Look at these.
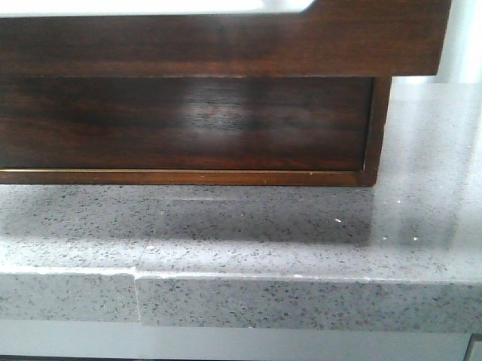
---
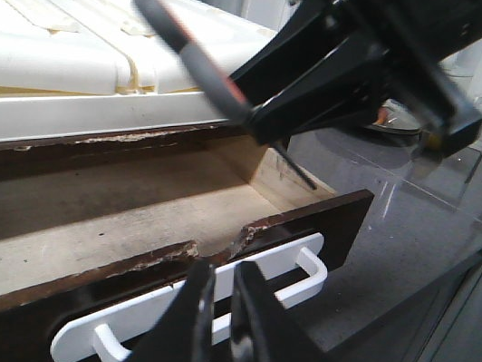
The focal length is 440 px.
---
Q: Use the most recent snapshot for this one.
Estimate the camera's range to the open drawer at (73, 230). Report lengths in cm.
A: About 33.9cm
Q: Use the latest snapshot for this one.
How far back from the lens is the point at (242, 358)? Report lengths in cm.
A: About 8.8cm
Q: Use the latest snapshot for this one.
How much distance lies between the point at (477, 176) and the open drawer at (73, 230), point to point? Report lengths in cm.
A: About 91.5cm
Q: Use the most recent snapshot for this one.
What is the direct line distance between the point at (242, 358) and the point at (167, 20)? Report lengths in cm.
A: About 13.7cm
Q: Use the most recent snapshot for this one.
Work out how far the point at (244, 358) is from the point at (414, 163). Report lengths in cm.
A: About 96.9cm
